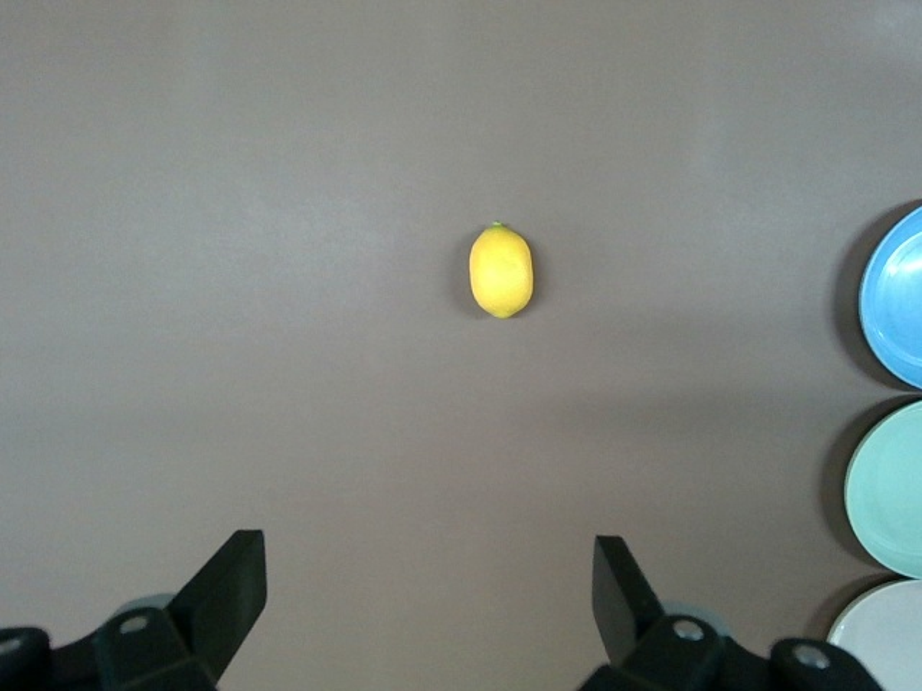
Operator: How far is the fingertip position from the lemon (inches)? Number only.
Robot: 15.4
